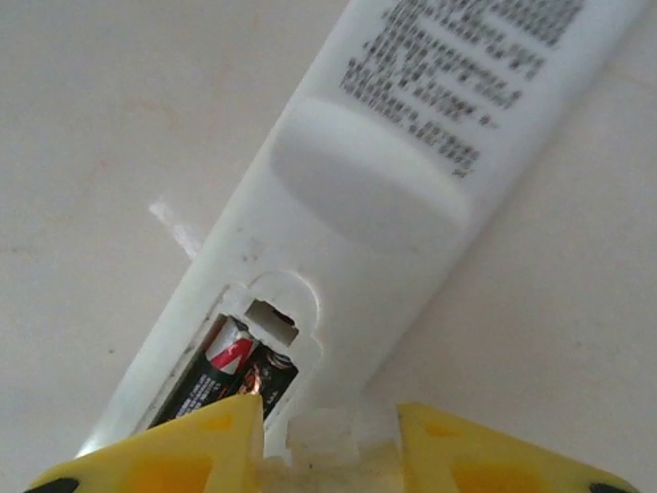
In the real scene, the spot at [99, 382] and the spot at [45, 225] are separated by 2 inches, point to point.
The camera sees the spot at [476, 113] at a depth of 4 inches.
Seen from the camera, the spot at [138, 37] lies at a depth of 5 inches.
The spot at [308, 60] sits 5 inches from the camera.
In camera coordinates, the spot at [99, 382] has a depth of 6 inches.
